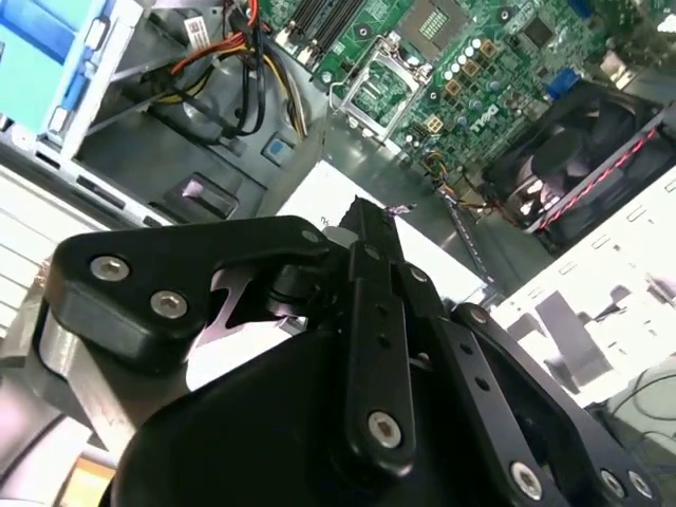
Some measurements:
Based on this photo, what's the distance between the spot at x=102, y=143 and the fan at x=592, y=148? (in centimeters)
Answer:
about 31.1 centimeters
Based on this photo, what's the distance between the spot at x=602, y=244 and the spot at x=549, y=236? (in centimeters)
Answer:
about 2.7 centimeters
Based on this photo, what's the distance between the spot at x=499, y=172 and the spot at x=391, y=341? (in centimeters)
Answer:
about 25.9 centimeters
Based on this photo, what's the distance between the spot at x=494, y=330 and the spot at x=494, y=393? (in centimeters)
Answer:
about 3.5 centimeters
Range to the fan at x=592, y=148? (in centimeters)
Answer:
about 24.8 centimeters
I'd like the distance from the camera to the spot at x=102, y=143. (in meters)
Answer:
about 0.277 meters
